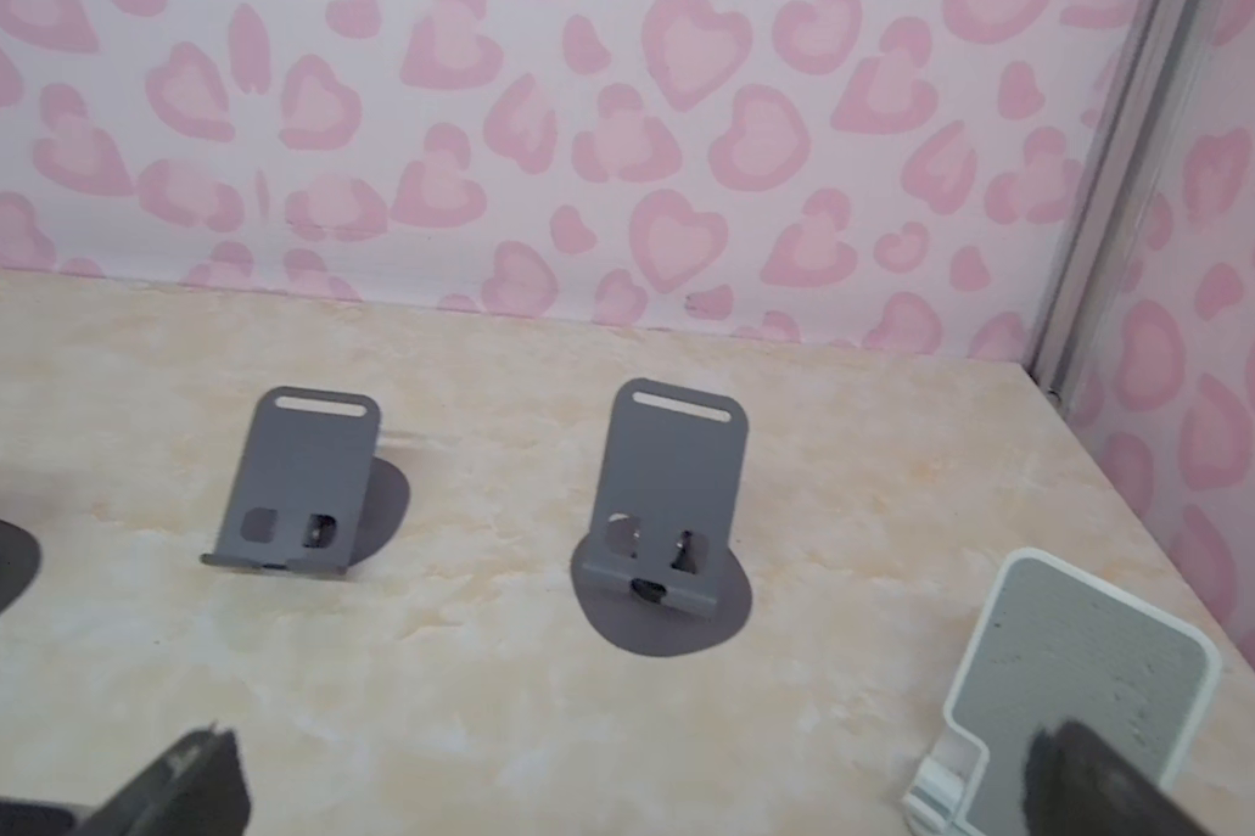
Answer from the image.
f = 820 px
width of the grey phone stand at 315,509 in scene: 8.4cm
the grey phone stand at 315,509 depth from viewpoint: 37.0cm
